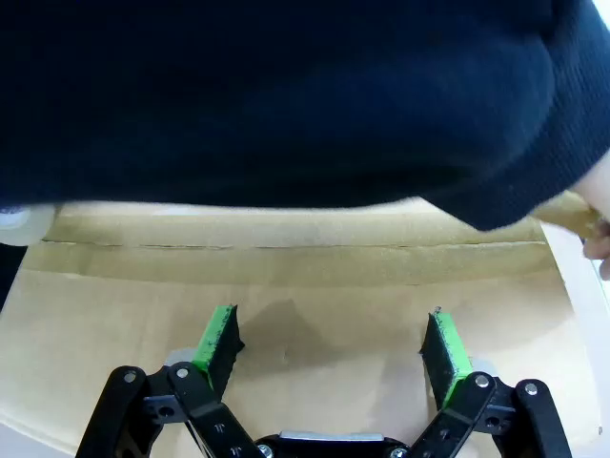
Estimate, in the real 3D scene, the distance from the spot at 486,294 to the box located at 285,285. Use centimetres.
9.9 cm

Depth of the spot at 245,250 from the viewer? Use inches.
7.0 in

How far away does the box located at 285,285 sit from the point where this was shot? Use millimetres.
163 mm

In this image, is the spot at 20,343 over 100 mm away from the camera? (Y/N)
Y

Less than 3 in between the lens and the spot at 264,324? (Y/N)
N

